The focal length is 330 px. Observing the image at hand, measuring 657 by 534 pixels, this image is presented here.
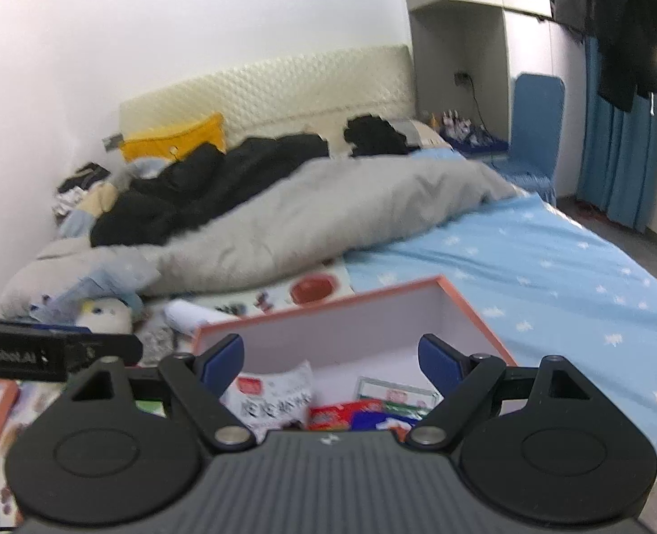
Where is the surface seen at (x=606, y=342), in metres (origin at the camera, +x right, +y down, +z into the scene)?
(0.438, 0.122, 0.380)

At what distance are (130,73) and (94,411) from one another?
7.511 ft

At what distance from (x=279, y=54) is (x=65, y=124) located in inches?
60.18

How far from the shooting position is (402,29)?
1653 millimetres

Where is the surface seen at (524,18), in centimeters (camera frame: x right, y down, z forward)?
(108.3, -136.9, 121.1)

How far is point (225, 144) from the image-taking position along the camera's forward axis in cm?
177.8

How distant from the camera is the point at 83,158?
5.780 ft

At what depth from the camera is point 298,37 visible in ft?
5.345

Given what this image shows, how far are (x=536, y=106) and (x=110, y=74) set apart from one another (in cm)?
250.5

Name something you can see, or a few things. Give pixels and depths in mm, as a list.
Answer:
- green-and-white flat packet (392, 393): 379 mm

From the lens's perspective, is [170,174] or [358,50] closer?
[170,174]

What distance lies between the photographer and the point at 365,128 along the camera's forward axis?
1441 mm

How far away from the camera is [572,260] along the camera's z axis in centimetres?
58.0

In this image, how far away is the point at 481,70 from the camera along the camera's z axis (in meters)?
1.613

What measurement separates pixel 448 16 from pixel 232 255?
1.967m

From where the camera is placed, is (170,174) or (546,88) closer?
(170,174)

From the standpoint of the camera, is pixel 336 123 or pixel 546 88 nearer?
pixel 546 88

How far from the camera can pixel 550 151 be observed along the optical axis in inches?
52.07
